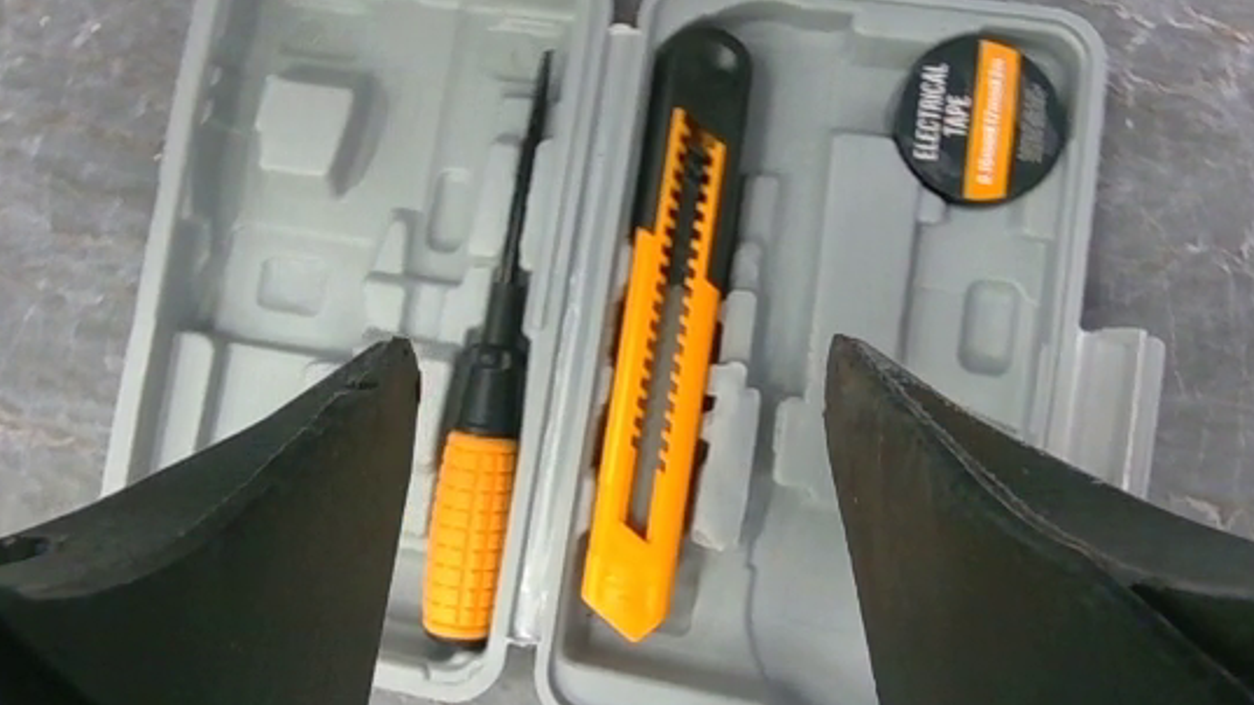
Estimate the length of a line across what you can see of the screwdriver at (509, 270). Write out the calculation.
True size ≈ 15.9 cm
Endpoints: (449, 643), (544, 55)
Size in pixels = √((544 - 449)² + (643 - 55)²) = 596 px
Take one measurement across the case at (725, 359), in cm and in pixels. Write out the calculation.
True size ≈ 26.3 cm
Endpoints: (148, 252), (1149, 438)
Size in pixels = √((1149 - 148)² + (438 - 252)²) = 1018 px
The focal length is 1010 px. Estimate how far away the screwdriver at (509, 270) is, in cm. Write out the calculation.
Distance = focal length · true size / size in pixels = 1010 · 15.9 / 596 = 26.9 cm
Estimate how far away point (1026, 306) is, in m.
0.266
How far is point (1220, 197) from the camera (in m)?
0.271
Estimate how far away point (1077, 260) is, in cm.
25.1
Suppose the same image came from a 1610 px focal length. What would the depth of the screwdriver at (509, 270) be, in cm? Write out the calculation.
Distance = focal length · true size / size in pixels = 1610 · 15.9 / 596 = 43.0 cm
